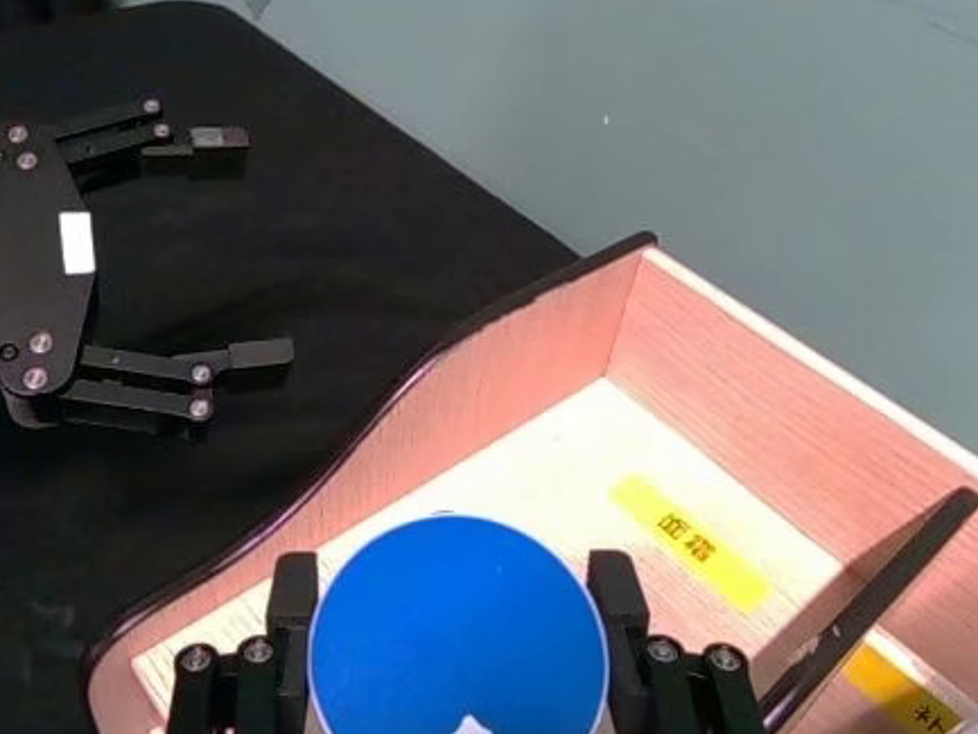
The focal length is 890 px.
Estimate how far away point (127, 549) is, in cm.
32.9
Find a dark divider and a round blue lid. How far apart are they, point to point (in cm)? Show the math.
Dark divider: pixel (859, 610), depth ≈ 18.1 cm
Round blue lid: pixel (457, 651), depth ≈ 13.6 cm
Difference in the image plane ≈ 8.6 cm
Depth difference = 18.1 − 13.6 = 4.5 cm
Distance = √(difference in the image plane² + depth difference²) = √(8.6² + 4.5²) = 9.7 cm
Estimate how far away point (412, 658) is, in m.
0.134
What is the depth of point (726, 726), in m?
0.126
